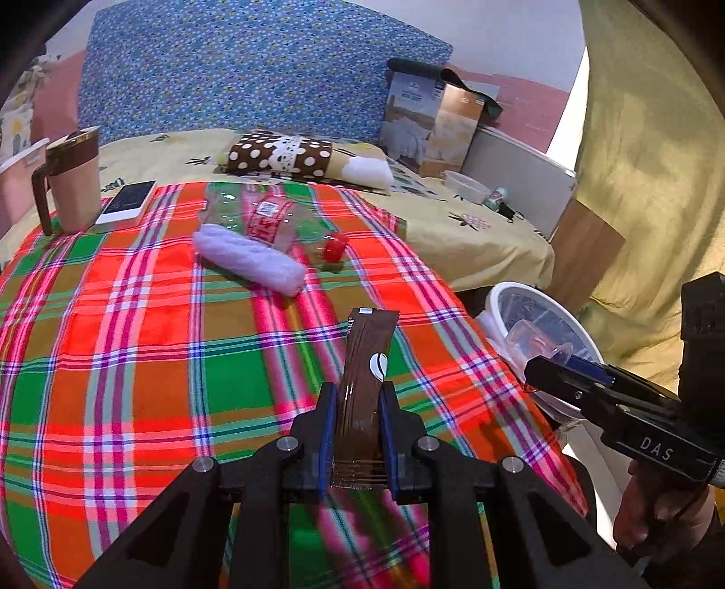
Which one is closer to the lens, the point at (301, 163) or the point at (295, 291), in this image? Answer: point at (295, 291)
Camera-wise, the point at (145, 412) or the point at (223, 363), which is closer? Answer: point at (145, 412)
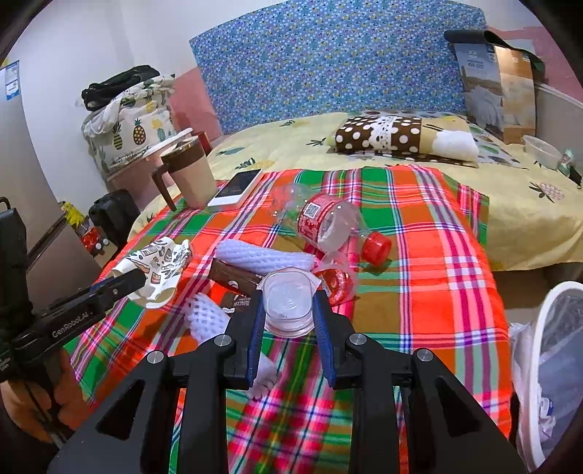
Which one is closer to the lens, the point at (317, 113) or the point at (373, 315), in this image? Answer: point at (373, 315)
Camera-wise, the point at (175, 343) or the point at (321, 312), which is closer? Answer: point at (321, 312)
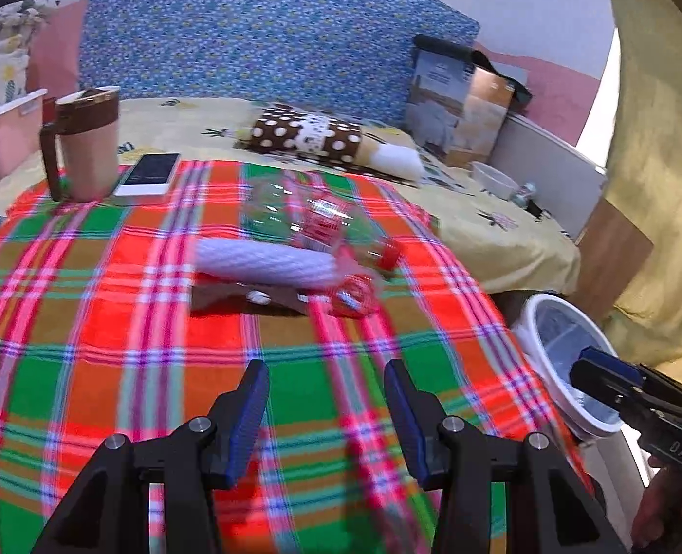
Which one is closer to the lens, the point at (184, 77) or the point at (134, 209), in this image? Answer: point at (134, 209)
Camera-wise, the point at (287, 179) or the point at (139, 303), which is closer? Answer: point at (139, 303)
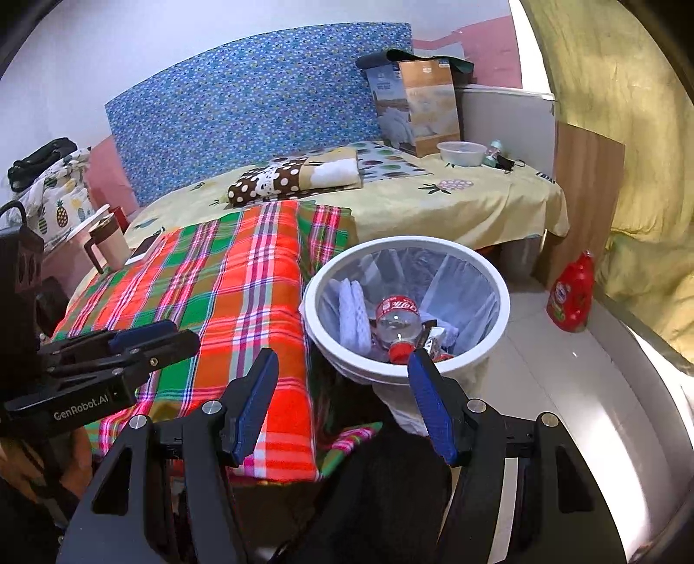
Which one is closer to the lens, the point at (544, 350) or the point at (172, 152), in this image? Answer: point at (544, 350)
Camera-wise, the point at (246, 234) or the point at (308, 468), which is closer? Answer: point at (308, 468)
